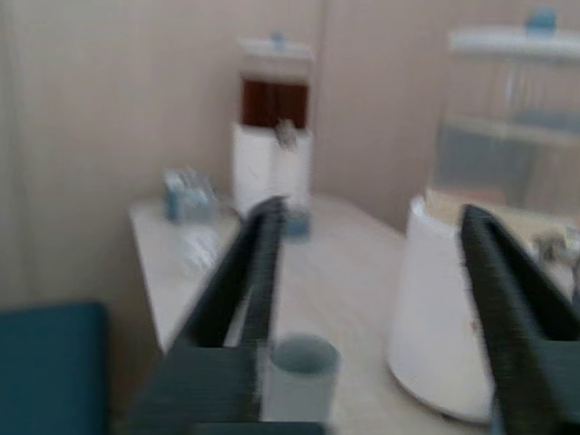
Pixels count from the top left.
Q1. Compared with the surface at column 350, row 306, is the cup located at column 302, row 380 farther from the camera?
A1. no

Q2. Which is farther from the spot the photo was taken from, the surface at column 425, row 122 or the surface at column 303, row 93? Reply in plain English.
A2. Comparing how far the surface at column 425, row 122 and the surface at column 303, row 93 are from the camera, the farther is the surface at column 425, row 122.

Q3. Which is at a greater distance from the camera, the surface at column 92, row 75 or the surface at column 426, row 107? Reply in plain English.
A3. Between the surface at column 92, row 75 and the surface at column 426, row 107, the more distant from the lens is the surface at column 426, row 107.

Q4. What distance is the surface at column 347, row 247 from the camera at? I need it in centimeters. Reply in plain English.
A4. The surface at column 347, row 247 lies at roughly 109.9 cm from the camera.

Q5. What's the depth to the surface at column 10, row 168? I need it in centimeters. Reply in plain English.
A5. The camera sees the surface at column 10, row 168 at a depth of 114.6 cm.

